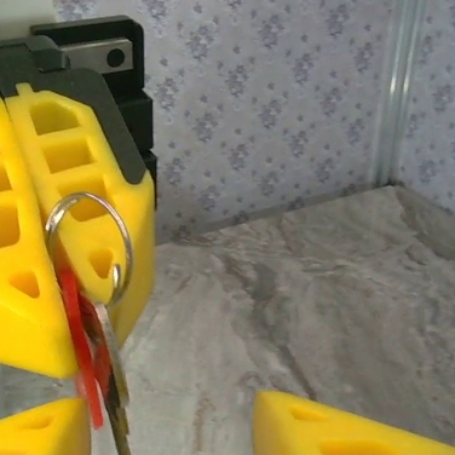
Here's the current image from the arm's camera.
Which way should I jog the tool to line it up with the red tag near <69, 284>, left or right?
left
how far is the red tag near <69, 284> off the gripper line vertically in the hand cam
(Unit: centimeters)
2.5 cm up
Looking down the gripper's axis, how far ahead of the tips is the red tag near <69, 284>? (Unit: centimeters)
0.9 cm
